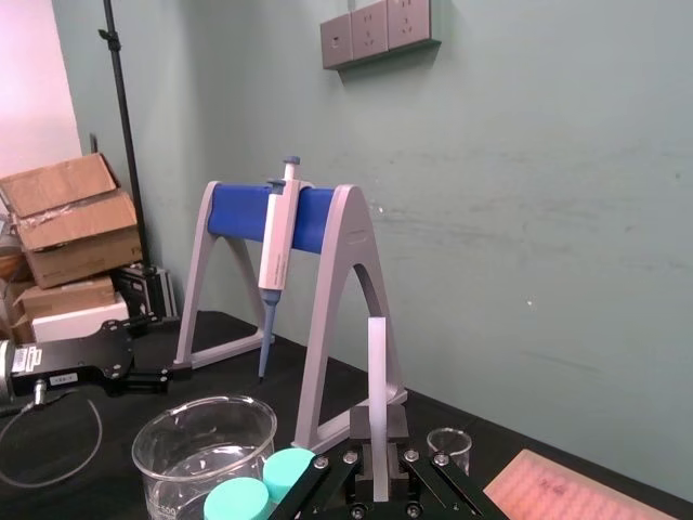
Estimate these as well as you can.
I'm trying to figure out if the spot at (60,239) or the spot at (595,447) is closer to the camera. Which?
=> Should be the spot at (595,447).
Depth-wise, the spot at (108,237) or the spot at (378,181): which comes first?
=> The spot at (378,181) is the nearer one.
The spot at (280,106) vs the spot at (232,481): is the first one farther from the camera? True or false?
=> True.
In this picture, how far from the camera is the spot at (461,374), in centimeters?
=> Its depth is about 82.4 centimeters.
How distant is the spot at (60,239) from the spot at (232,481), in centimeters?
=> Roughly 165.1 centimeters in a straight line.
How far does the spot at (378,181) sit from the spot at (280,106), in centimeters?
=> I get 34.8 centimeters.
